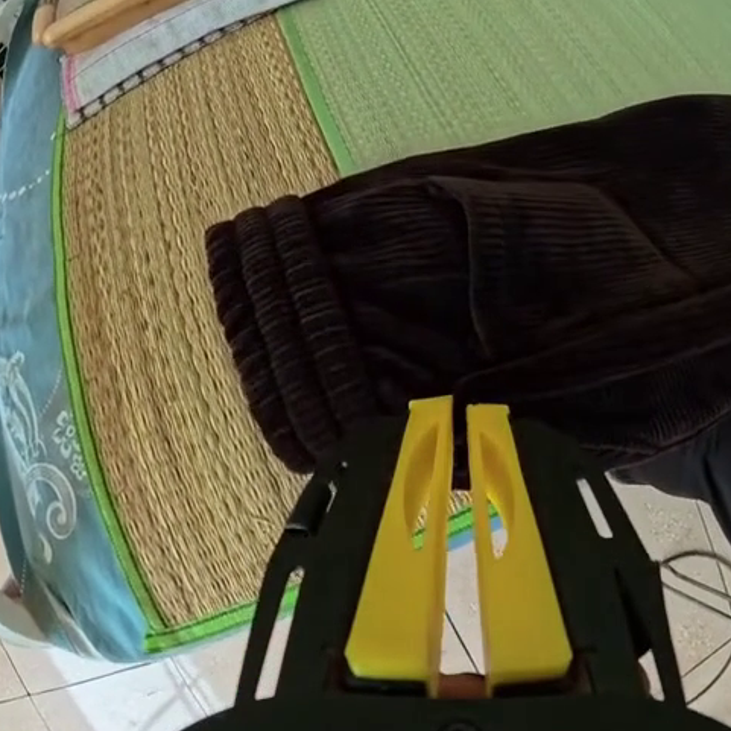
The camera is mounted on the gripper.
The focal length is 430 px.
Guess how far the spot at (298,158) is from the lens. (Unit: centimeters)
35.5 cm.
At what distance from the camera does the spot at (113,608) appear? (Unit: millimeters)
283 mm.
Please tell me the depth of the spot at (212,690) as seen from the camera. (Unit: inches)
33.4 in.
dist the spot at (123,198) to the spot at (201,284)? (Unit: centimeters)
13.8 cm.
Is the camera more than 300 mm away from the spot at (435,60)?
Yep.
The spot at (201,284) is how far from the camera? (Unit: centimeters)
33.4 cm.
